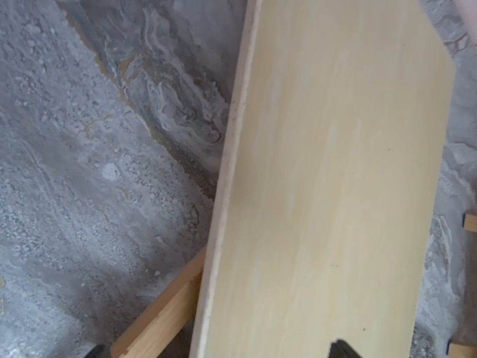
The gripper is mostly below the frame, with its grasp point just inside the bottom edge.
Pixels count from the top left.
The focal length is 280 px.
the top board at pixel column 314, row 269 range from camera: 0.174 m
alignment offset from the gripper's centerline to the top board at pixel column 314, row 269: 0.059 m to the right, 0.028 m down
